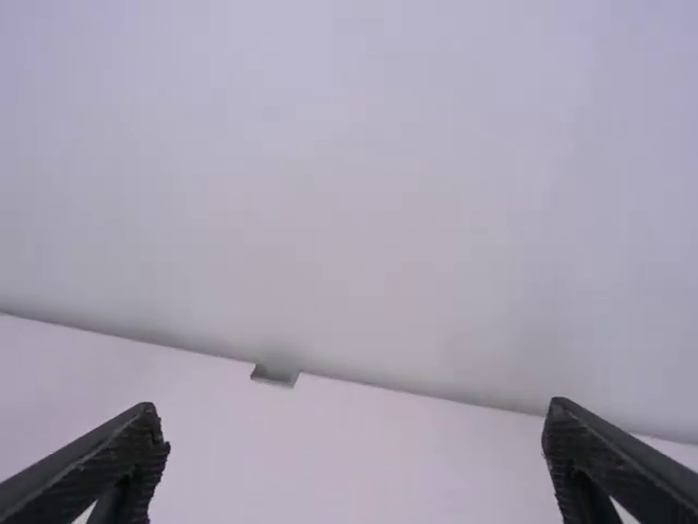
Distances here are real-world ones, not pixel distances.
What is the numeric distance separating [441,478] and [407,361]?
6.09 inches

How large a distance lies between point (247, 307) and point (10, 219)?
1.271 ft

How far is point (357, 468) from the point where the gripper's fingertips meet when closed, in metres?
0.436

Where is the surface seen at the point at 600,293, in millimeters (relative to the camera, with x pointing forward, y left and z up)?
(480, -282, -29)

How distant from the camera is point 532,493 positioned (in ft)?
1.527

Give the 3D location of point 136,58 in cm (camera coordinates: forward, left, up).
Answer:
(47.7, 24.1, 23.5)

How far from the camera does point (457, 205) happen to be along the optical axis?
1.542 feet

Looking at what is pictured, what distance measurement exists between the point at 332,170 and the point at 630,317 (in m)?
0.379

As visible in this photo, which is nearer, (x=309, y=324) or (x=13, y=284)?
(x=309, y=324)

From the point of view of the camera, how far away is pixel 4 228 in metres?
0.647

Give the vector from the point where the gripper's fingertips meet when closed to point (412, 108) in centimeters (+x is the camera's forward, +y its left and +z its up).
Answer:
(34.1, -6.3, 19.6)

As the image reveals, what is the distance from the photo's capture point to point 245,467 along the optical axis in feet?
1.581

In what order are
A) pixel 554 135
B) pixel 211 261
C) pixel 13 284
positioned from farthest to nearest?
pixel 13 284 → pixel 211 261 → pixel 554 135

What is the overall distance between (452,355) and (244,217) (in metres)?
0.322

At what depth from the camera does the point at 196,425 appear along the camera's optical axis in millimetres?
528

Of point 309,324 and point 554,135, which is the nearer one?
point 554,135

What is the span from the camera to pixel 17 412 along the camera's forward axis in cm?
53.5

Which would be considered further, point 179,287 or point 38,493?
point 179,287

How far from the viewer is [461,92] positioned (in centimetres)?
41.9

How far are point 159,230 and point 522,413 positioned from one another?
554mm

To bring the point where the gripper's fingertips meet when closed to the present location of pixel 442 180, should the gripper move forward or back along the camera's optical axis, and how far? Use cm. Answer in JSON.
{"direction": "forward", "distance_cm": 36.7}

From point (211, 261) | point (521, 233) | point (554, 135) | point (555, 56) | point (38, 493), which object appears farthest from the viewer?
point (211, 261)

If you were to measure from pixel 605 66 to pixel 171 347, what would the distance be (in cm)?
67.4

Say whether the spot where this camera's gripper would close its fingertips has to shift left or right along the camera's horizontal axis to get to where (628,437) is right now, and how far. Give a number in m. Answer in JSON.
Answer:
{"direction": "right", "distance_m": 0.047}

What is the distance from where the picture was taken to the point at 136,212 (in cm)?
57.4

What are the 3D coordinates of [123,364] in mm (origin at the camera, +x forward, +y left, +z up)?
(610, 325, -139)

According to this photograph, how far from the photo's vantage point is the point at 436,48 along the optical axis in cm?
40.9
